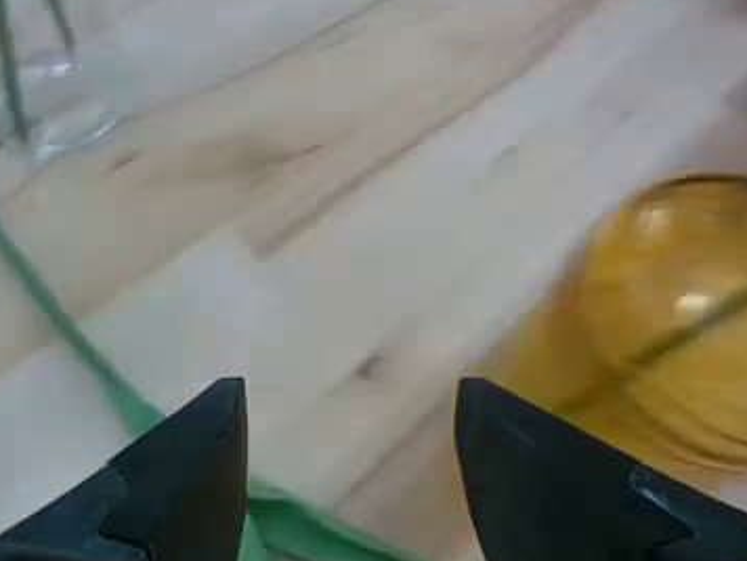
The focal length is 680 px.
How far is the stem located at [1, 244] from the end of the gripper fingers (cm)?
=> About 16.5cm straight-line.
